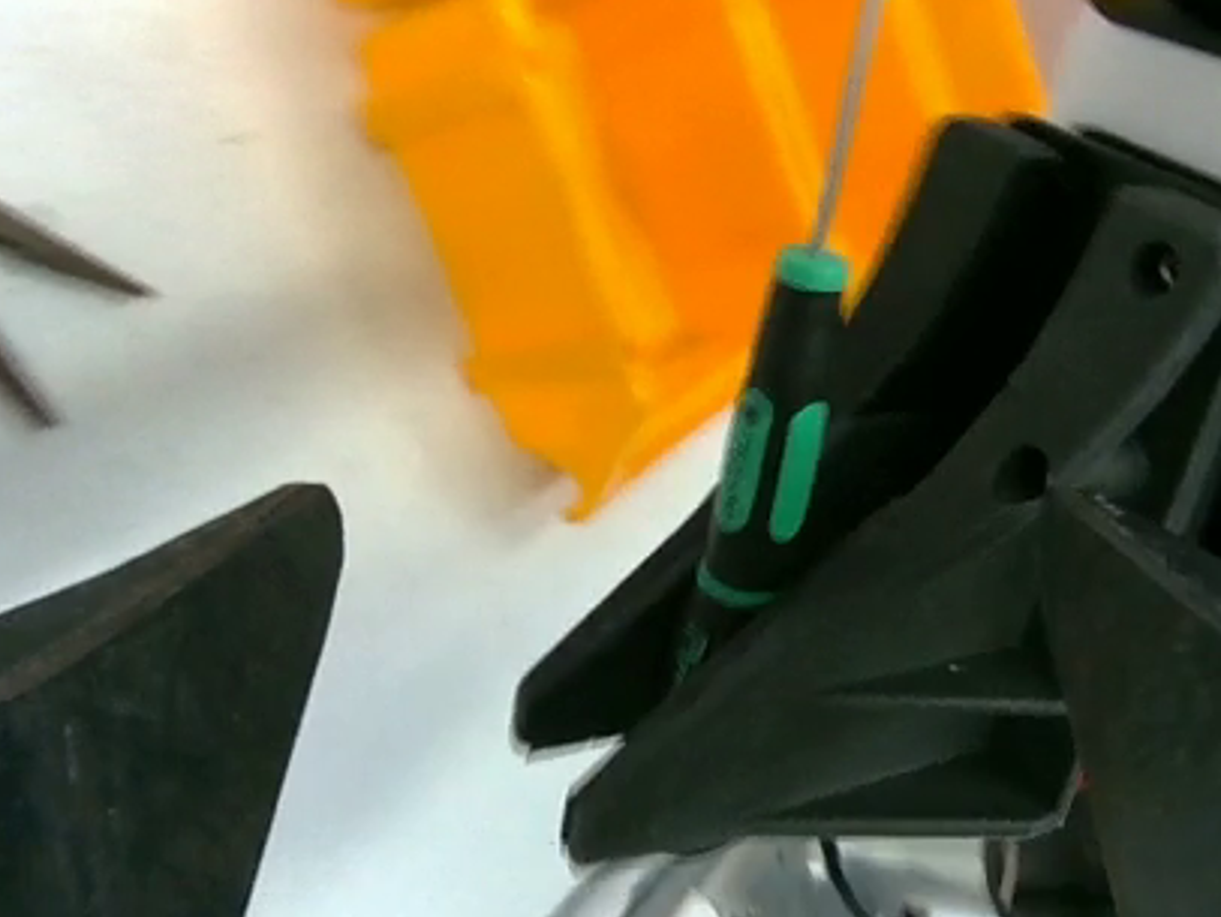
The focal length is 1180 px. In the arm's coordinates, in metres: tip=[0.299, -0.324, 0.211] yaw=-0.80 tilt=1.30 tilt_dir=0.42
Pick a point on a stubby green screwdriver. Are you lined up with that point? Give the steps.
Stubby green screwdriver: pixel (777, 431)
Going straight down, the gripper lands at: (22, 587)
Gap right in the picture ≈ 0.014 m
Gap up in the picture ≈ 0.012 m
Picture right, in the arm's axes = (cos(yaw), sin(yaw)) = (cos(-0.80), sin(-0.80)) = (0.697, -0.717)
Picture up, in the arm's axes = (-sin(yaw), cos(yaw)) = (0.717, 0.697)
Move = gap right × picture right + gap up × picture up = 0.014 × (0.697, -0.717) + 0.012 × (0.717, 0.697) = (0.018, -0.002) m
New position = tip + move = (0.299, -0.324) + (0.018, -0.002) = (0.317, -0.326) m
Length of the move = √(0.018² + (-0.002)²) = 0.018 m
Lined up (within 0.02 m)? 0.018 < 0.02, so yes
